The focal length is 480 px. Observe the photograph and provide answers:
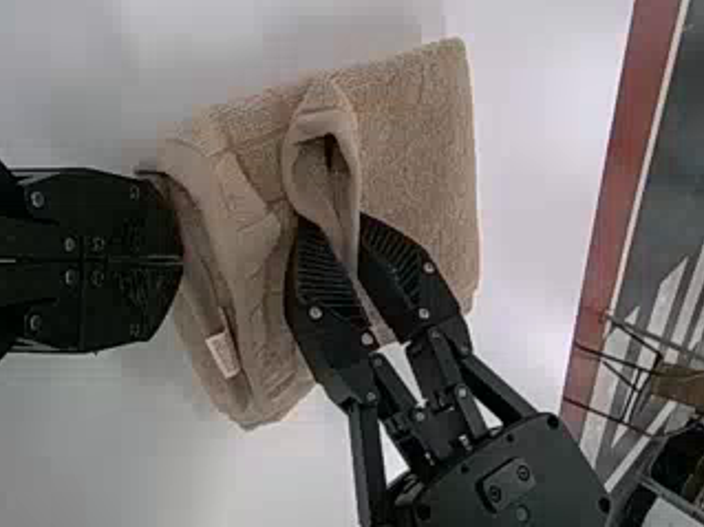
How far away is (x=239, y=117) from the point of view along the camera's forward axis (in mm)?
210

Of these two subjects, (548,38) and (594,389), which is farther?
(594,389)

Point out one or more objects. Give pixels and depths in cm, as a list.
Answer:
- small white tag (221, 353): 23.4 cm

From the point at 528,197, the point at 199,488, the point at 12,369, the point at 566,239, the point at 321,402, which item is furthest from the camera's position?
the point at 566,239

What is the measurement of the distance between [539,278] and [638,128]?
2.673 metres

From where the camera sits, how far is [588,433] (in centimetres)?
424.7

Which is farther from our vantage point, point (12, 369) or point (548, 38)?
point (548, 38)

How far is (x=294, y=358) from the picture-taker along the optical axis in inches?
10.59

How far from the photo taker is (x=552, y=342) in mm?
625

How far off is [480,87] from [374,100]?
13.9 cm

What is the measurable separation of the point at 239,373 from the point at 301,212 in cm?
9.1

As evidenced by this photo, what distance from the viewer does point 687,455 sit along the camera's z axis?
288.64 inches

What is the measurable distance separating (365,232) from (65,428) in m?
0.179

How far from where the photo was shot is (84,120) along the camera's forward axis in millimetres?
192

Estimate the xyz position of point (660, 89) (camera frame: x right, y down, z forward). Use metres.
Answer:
(1.731, -0.979, 2.684)

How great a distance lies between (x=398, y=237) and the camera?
245mm

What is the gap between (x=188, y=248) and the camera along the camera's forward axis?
215 millimetres

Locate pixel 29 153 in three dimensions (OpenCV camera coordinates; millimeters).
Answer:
(-127, -43, 183)
